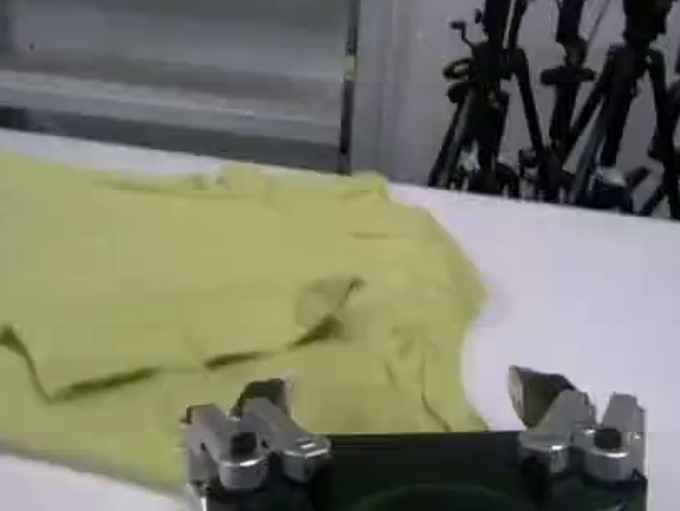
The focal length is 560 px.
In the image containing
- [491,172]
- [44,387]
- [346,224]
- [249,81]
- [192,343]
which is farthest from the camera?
[249,81]

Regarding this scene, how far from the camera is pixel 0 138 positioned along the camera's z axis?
586 millimetres

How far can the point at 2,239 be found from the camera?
383 mm

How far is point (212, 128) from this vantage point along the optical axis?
1.048 meters

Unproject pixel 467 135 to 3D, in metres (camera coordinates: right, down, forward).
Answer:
(0.244, -0.228, 1.045)

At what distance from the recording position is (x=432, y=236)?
0.423m

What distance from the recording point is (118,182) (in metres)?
0.487

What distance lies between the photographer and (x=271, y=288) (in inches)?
13.31

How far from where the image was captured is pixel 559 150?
1.079 m

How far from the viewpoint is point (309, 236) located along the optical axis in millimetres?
415

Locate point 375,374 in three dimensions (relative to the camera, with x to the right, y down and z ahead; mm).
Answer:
(18, 57, 269)

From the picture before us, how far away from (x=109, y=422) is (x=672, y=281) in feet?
1.193

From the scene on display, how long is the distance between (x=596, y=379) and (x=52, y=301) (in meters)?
0.293

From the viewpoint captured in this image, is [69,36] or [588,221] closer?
[588,221]

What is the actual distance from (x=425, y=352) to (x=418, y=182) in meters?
1.240

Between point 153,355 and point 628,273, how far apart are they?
0.321 metres

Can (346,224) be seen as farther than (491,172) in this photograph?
No

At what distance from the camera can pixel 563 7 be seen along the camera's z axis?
973 millimetres

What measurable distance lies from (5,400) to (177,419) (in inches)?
2.87

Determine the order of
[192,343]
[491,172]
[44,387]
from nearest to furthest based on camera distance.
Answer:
[44,387] → [192,343] → [491,172]

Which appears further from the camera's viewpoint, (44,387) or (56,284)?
(56,284)

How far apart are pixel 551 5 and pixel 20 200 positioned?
1286 mm

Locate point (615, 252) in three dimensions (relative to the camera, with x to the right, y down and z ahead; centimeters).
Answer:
(21.6, -0.2, 41.7)
